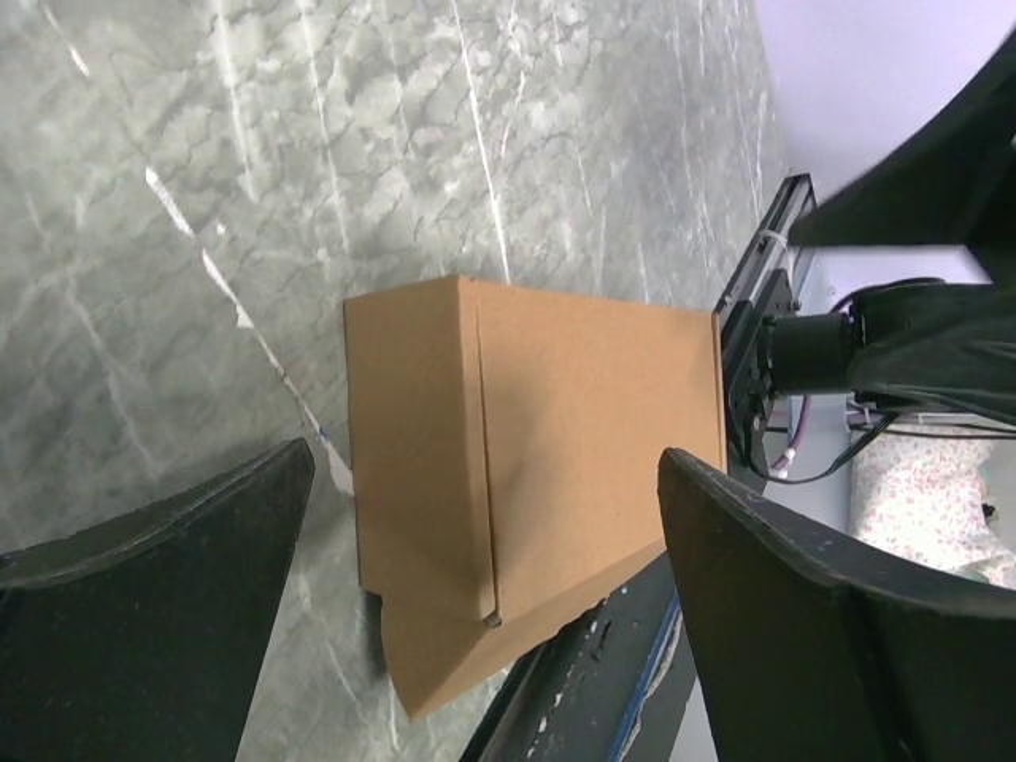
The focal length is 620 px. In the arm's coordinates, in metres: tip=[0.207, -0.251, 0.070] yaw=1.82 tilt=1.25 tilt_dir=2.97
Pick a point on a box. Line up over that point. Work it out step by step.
Box: pixel (516, 413)
Spot straight below the gripper: (330, 462)
Gap right in the picture ≈ 0.023 m
Gap up in the picture ≈ 0.014 m
Picture right, in the arm's axes = (cos(yaw), sin(yaw)) = (cos(1.82), sin(1.82)) = (-0.247, 0.969)
Picture up, in the arm's axes = (-sin(yaw), cos(yaw)) = (-0.969, -0.247)
Move = gap right · picture right + gap up · picture up = 0.023 · (-0.247, 0.969) + 0.014 · (-0.969, -0.247) = (-0.019, 0.019) m
Goal = tip + move = (0.207, -0.251) + (-0.019, 0.019) = (0.188, -0.232) m
Distance to move = √((-0.019)² + 0.019²) = 0.027 m
Lined up to begin with (within 0.02 m)? 0.027 ≥ 0.02, so no
